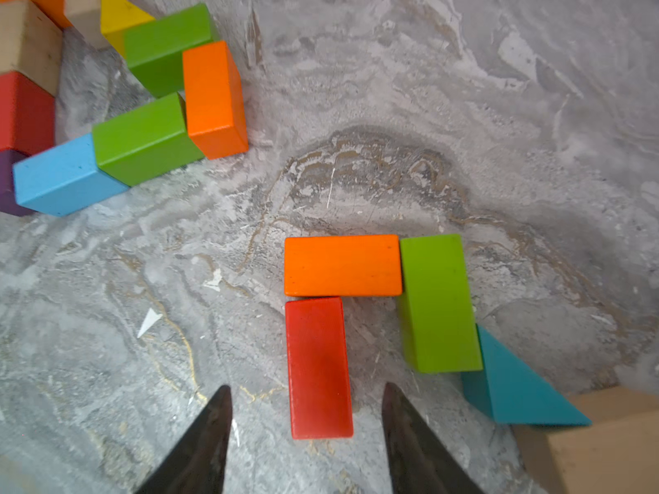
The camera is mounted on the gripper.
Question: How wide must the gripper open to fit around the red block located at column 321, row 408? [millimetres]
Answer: Best guess: 29 millimetres.

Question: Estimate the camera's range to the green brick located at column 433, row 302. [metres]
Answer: The green brick located at column 433, row 302 sits about 0.134 metres away.

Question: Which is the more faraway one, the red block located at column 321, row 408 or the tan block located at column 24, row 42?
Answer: The tan block is farther.

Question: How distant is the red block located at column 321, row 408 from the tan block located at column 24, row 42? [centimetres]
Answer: Around 31.1 centimetres, point to point.

